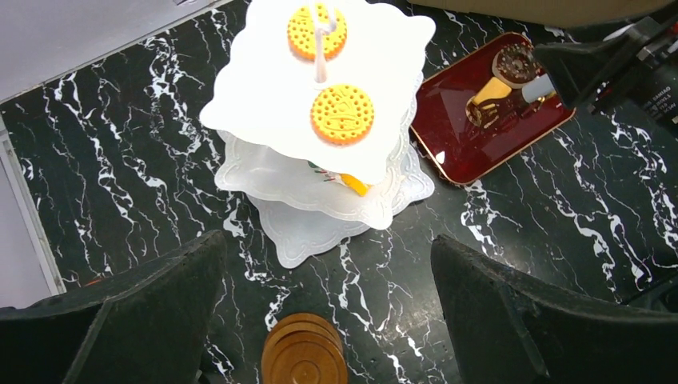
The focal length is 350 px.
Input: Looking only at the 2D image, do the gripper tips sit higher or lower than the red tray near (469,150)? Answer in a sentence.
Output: In the 2D image, the gripper tips appear lower than the red tray near (469,150).
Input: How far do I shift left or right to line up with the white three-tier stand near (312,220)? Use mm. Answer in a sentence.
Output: Centering the tool tip on the white three-tier stand calls for a sideways translation of 27 mm to the left.
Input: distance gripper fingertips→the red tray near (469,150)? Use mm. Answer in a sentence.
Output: The distance separating the red tray from the fingertips is 440 mm.
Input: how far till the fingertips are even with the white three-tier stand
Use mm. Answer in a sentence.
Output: Along the gripper's pointing direction, the white three-tier stand lies ahead of the fingertips by 209 mm.
